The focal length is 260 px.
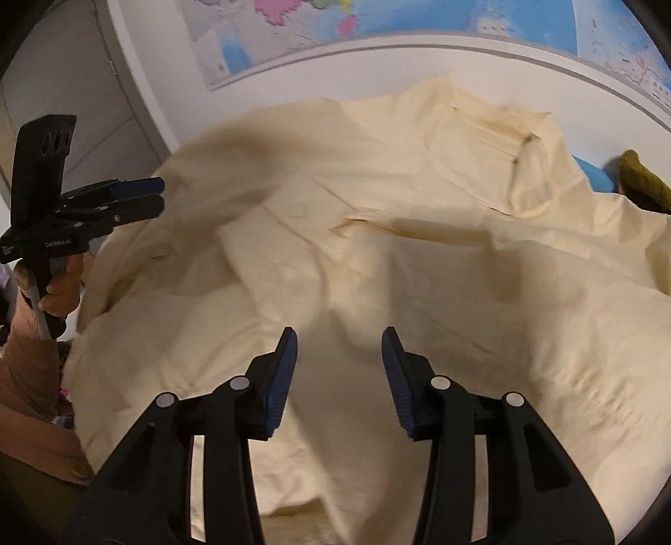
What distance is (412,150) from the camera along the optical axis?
0.737 ft

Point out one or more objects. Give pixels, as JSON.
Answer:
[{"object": "shirt", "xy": [377, 251]}]

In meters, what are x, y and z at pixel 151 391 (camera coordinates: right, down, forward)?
(-0.162, 0.104, 0.166)

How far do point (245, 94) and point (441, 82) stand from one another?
0.429 m

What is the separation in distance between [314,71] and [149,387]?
0.439 metres

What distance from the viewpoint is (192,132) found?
82.1 centimetres

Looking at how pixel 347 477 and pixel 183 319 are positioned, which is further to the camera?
pixel 183 319

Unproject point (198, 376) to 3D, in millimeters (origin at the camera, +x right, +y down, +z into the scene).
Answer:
(-110, 83, 174)

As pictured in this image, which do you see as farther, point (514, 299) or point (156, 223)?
point (156, 223)

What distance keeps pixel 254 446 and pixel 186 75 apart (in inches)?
35.32

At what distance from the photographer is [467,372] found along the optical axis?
137 millimetres

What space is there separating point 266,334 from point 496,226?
0.202 meters

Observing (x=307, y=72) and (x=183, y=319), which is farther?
(x=307, y=72)

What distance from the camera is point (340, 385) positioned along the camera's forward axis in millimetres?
157

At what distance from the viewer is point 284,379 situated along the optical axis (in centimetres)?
8.9

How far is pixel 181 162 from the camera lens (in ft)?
0.727

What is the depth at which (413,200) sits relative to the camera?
217 millimetres

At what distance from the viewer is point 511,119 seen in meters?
0.183
